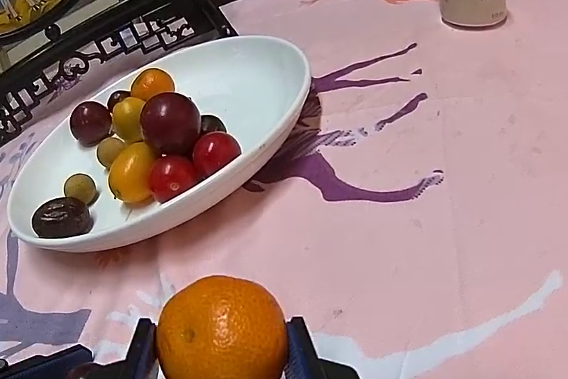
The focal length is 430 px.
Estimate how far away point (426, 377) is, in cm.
14.3
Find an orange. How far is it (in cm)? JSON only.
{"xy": [220, 332], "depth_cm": 10.8}
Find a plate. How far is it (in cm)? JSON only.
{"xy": [255, 81], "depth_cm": 33.9}
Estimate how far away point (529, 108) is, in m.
0.208
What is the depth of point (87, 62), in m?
0.489
